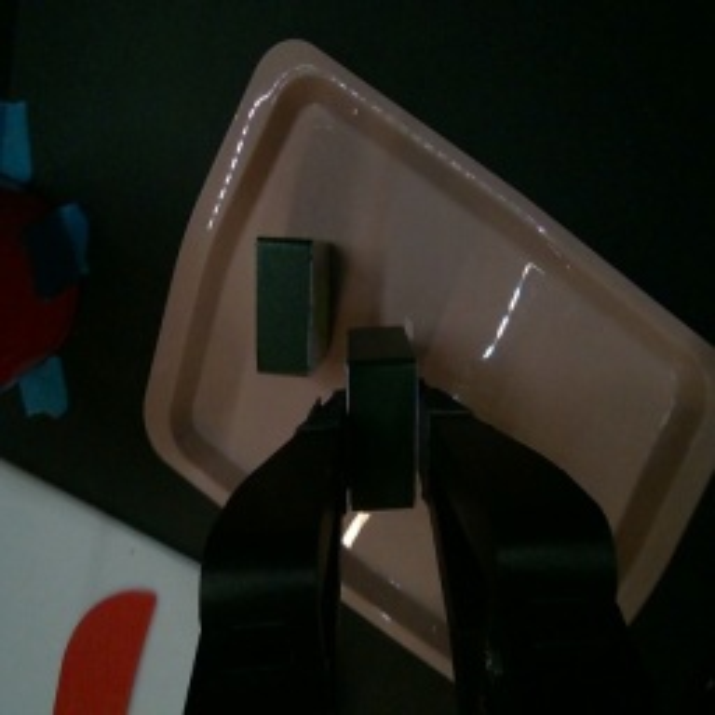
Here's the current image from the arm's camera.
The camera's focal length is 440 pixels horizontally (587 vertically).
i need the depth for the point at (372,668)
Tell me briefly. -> 8.3 inches or so.
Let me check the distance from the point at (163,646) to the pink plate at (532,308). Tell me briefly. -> Roughly 8.5 inches in a straight line.
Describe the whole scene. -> In a dimly lit view, a black gripper holds a dark green block over a shiny pinkish tray, and a similar block rests in the tray. The tray sits on a dark surface. To the left are a red object with pieces of blue tape by it and a white surface with a red shape on it.
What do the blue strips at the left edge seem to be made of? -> Adhesive tape
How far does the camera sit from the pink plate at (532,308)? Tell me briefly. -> 6.9 inches, roughly.
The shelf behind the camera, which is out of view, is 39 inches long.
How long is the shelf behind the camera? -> 39 inches
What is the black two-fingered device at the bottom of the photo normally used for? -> It is used to grasp and hold objects so they can be moved.
